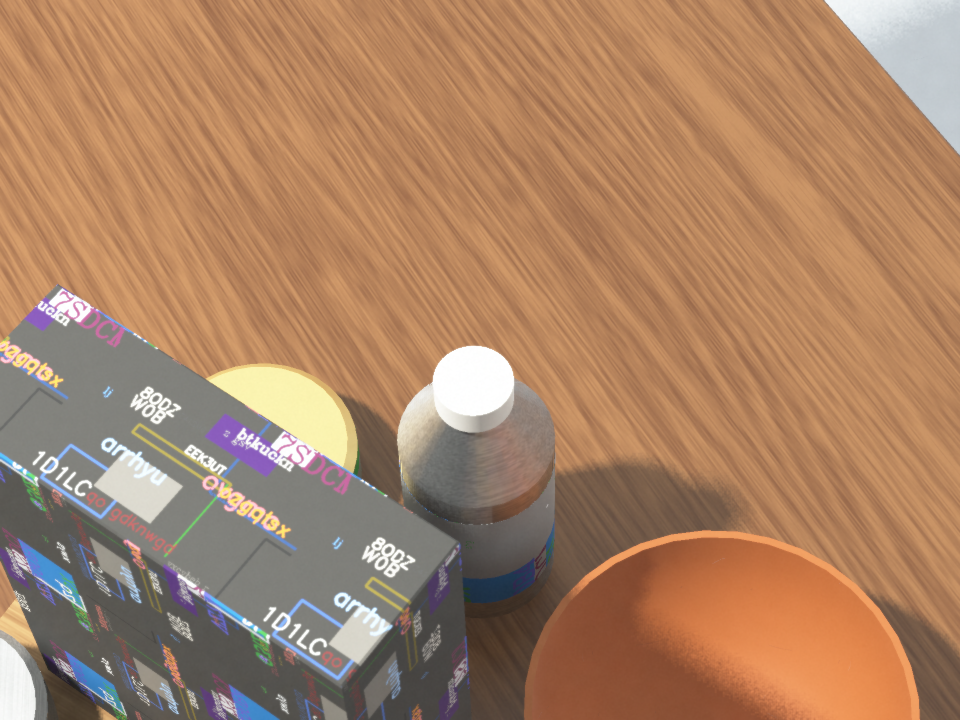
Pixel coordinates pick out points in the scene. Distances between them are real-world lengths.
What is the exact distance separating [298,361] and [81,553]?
0.26 m

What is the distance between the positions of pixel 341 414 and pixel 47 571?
18.0cm

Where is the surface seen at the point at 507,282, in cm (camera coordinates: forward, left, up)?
(107.9, -1.2, 3.5)

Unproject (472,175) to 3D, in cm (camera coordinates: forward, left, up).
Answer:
(111.0, 0.4, 8.6)

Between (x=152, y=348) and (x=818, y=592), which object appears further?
(x=818, y=592)

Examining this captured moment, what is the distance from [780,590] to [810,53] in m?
0.31

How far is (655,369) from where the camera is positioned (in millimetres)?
1053

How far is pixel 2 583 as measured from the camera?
1.01 m

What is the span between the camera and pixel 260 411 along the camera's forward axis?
3.302ft

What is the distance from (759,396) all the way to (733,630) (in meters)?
0.12

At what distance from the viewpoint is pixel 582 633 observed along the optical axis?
0.95m

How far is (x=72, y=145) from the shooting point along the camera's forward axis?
1.12 meters

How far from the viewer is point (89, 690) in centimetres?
96.4

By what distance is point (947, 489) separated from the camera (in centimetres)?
101.9

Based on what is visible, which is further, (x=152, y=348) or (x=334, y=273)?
(x=334, y=273)

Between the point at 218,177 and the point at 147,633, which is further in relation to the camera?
the point at 218,177

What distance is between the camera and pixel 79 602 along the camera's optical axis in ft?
2.85
